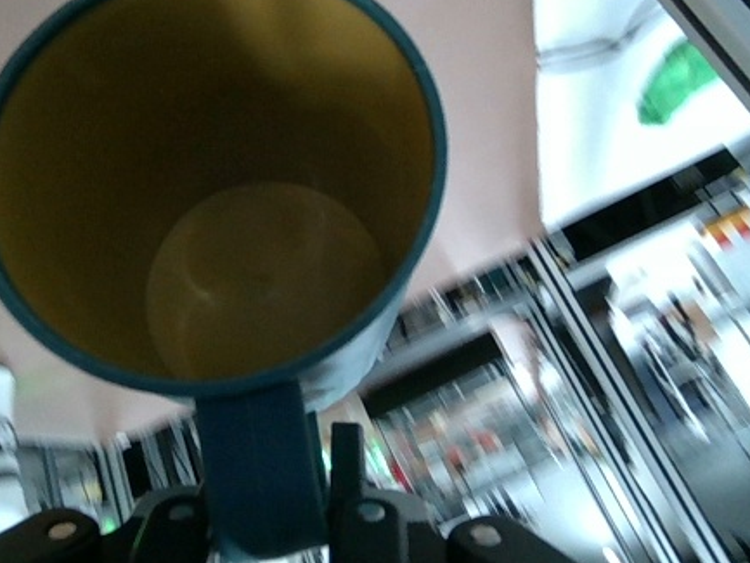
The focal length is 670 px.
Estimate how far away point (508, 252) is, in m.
1.588
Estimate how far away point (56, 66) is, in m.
0.127
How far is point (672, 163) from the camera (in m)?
1.511
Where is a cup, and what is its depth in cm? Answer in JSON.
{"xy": [208, 158], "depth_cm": 18.4}
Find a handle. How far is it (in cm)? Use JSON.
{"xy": [262, 447], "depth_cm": 11.0}
